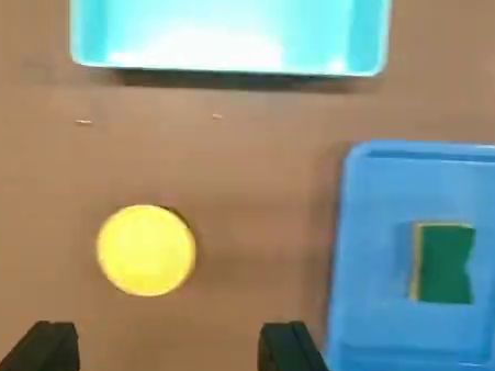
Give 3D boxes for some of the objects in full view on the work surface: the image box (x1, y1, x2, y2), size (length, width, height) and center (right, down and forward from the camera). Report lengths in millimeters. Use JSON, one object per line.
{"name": "yellow round disc", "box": [97, 205, 195, 296], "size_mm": [120, 118, 41], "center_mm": [-130, 80, 544]}

